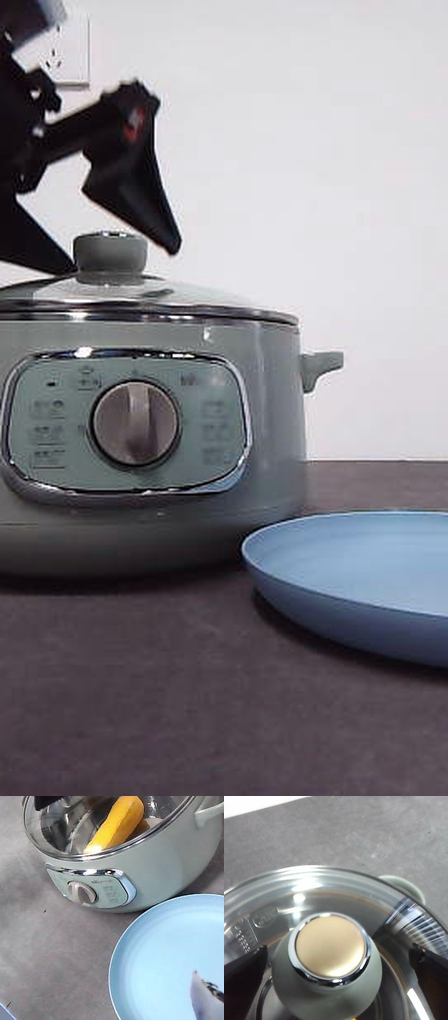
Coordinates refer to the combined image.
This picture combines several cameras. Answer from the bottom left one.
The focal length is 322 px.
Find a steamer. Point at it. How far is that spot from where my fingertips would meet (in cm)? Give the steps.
Where the fingertips would meet: at (82, 987), depth ≈ 13.4 cm
Steamer: at (154, 869), depth ≈ 36.7 cm
Forward = object depth − fingertip depth = 36.7 − 13.4 = 23.3 cm
Right of the fingertips ≈ 8.3 cm
Down from the fingertips ≈ -9.0 cm
Distance = √(forward² + right² + down²) = √(23.3² + 8.3² + (-9.0)²) = 26.3 cm
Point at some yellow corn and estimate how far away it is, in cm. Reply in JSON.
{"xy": [116, 823], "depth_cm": 43.9}
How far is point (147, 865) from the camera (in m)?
0.36
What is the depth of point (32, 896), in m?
0.56
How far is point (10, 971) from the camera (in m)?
0.50
